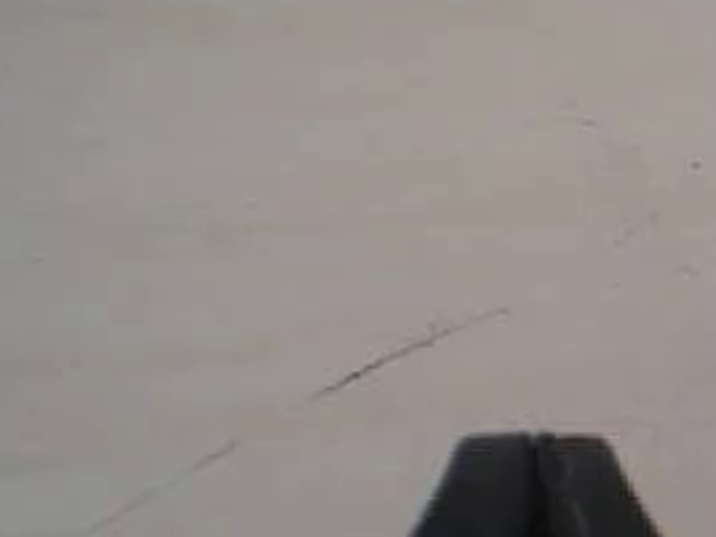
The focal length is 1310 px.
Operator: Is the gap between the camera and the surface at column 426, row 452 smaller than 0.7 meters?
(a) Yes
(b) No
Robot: a
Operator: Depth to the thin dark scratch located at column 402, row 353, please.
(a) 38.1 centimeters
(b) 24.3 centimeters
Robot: a
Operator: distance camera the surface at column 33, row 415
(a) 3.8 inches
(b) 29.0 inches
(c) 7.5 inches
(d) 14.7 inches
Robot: d
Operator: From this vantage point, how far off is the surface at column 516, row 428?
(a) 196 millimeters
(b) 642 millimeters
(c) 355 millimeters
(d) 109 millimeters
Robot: c
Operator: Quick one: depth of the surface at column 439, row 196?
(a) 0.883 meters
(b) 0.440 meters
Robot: b
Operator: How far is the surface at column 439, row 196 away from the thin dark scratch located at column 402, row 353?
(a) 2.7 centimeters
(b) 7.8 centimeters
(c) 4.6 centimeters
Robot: b
